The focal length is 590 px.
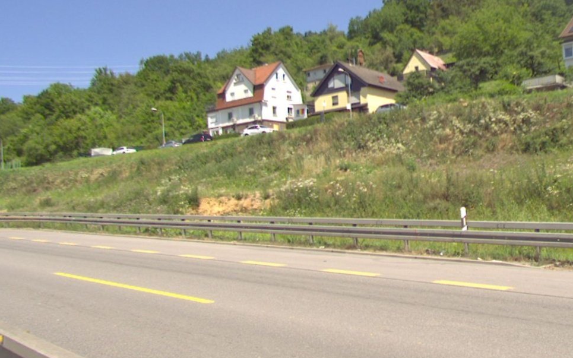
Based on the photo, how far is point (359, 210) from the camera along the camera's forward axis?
75.7 ft

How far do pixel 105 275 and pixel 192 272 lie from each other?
173cm

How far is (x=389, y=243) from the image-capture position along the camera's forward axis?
19.3m

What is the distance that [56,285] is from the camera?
11.9 meters

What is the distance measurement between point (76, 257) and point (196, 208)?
15349mm

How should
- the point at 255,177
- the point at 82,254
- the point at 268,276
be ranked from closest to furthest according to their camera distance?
the point at 268,276 → the point at 82,254 → the point at 255,177

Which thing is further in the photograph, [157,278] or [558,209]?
[558,209]

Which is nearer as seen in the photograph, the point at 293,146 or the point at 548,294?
the point at 548,294

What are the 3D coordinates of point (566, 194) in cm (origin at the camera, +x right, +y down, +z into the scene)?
(844, 44, 1682)

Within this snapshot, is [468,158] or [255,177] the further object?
[255,177]

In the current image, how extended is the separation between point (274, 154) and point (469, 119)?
1672 centimetres

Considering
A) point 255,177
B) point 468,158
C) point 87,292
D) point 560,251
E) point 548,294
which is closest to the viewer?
point 548,294

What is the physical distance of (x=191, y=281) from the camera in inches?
462

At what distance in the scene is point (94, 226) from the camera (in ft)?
103

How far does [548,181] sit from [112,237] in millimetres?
19136

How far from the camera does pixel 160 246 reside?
74.3 feet

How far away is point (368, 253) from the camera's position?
1645 centimetres

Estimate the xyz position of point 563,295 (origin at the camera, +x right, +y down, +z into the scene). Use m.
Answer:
(4.19, 1.72, 8.41)

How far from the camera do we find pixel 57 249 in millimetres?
22244

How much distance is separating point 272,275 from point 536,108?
3041 centimetres

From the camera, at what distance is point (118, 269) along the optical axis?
14.7m

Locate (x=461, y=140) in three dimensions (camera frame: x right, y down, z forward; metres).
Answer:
(11.51, -2.50, 37.77)

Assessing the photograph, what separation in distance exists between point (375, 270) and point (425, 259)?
2259 millimetres
